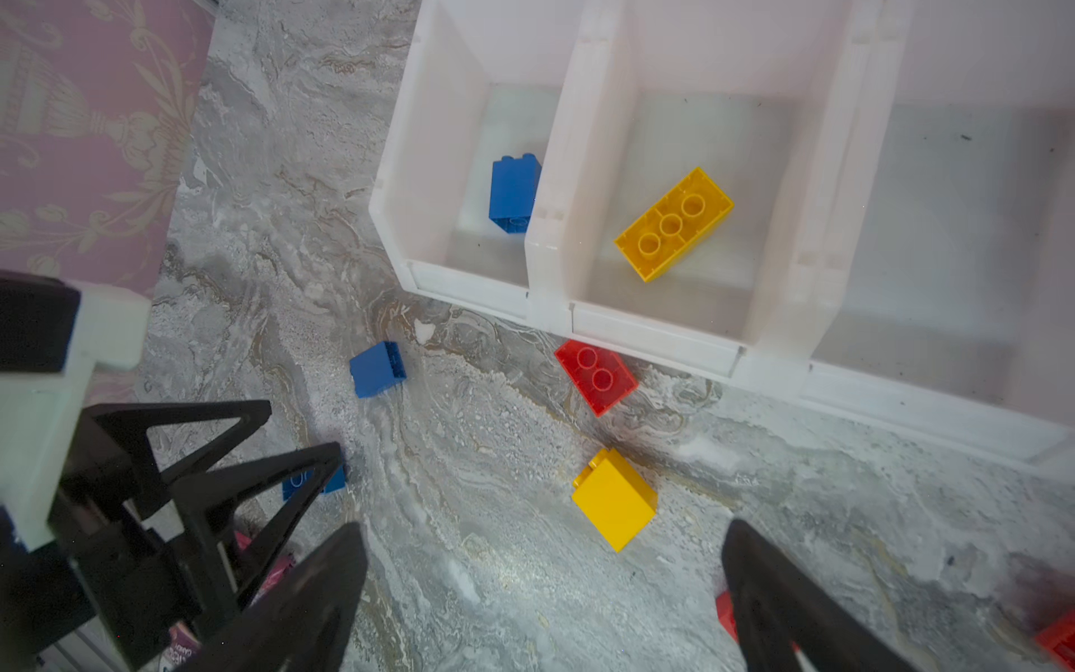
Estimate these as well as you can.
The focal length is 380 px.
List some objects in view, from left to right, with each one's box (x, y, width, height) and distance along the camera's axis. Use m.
- blue toy block: [350, 341, 56, 57]; 0.303 m
- white divided storage bin: [370, 0, 705, 480]; 0.211 m
- blue toy block: [489, 153, 52, 81]; 0.256 m
- red toy block: [555, 340, 83, 77]; 0.240 m
- yellow toy block: [572, 449, 86, 104]; 0.220 m
- yellow toy block: [615, 167, 120, 115]; 0.229 m

